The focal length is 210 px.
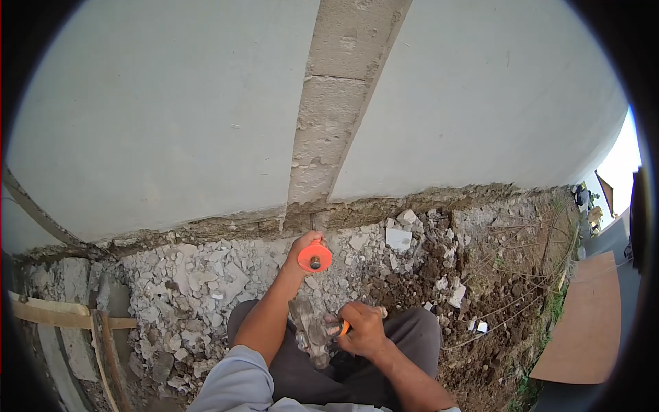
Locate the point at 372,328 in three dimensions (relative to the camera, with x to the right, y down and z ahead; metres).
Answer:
(0.081, 0.186, 0.318)

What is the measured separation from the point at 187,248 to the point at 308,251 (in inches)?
15.49

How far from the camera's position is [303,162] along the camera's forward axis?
0.41 metres

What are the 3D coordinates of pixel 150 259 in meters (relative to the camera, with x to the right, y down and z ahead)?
(-0.563, 0.131, 0.506)

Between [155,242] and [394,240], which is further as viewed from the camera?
[394,240]

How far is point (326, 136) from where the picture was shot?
1.179 feet

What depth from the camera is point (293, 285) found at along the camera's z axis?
1.528 feet

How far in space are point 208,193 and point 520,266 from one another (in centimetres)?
170.6

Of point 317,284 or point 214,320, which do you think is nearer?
point 214,320

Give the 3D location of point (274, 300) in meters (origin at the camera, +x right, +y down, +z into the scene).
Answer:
(-0.108, 0.178, 0.433)

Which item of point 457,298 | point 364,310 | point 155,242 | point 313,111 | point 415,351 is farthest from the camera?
point 457,298

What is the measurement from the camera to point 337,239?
0.79m

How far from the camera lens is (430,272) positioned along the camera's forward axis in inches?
26.84

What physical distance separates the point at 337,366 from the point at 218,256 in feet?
1.72

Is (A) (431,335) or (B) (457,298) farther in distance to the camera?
(B) (457,298)

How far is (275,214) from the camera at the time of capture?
0.54 metres

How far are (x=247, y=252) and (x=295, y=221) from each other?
0.19m

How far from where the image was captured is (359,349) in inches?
12.52

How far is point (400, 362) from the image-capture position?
1.012ft

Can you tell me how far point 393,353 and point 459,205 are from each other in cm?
87.7

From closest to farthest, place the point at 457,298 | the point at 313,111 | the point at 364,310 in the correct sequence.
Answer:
the point at 313,111
the point at 364,310
the point at 457,298

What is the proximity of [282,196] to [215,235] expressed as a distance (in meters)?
0.27

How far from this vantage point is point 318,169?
45.2cm
